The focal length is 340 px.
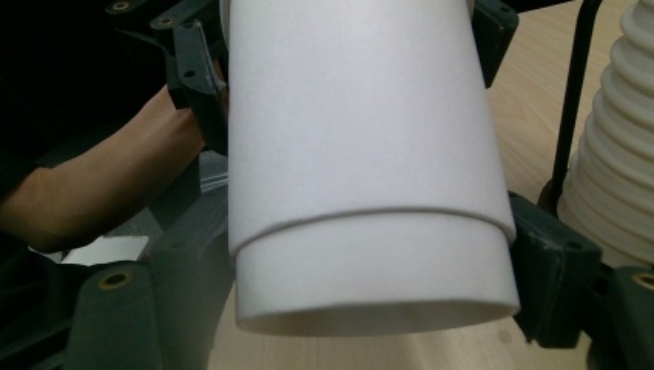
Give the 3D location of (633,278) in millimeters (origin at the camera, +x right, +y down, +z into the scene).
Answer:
(55, 17, 60)

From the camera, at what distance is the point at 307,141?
0.187ft

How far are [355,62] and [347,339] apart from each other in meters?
0.15

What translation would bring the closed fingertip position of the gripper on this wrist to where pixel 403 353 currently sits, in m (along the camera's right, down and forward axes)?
(0.029, 0.077, 0.052)

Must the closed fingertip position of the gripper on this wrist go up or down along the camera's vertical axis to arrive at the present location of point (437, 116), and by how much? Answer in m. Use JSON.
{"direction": "up", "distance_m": 0.019}

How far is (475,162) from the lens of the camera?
0.202 feet

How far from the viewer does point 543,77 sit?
0.33 meters

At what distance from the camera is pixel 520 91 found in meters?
0.31

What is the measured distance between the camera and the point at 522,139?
26.4 centimetres

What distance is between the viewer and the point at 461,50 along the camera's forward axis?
6.9 centimetres

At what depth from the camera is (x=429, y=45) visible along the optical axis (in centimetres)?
6.4

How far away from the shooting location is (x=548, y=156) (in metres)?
0.24

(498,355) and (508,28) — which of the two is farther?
(498,355)

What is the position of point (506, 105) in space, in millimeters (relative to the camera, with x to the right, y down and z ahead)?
(163, -71, 302)

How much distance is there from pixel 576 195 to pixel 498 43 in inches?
4.06

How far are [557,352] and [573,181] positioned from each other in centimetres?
8.4

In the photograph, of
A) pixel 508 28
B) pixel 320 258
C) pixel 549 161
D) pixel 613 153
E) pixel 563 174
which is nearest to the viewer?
pixel 320 258

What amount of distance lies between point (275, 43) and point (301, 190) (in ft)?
0.10

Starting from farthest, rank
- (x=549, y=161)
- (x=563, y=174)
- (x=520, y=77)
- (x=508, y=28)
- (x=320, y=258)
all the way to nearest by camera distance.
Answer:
1. (x=520, y=77)
2. (x=549, y=161)
3. (x=563, y=174)
4. (x=508, y=28)
5. (x=320, y=258)

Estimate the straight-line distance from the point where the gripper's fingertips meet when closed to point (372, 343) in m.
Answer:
0.10

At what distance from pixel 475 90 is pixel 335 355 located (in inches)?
5.88

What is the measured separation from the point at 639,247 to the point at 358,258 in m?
0.17

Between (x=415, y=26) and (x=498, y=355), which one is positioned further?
(x=498, y=355)

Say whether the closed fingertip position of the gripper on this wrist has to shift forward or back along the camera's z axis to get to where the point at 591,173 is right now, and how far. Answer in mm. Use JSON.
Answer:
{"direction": "forward", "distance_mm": 43}

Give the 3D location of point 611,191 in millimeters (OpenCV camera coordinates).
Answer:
(125, 3, 146)

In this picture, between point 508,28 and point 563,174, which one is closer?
point 508,28

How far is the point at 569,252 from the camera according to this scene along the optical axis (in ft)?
0.20
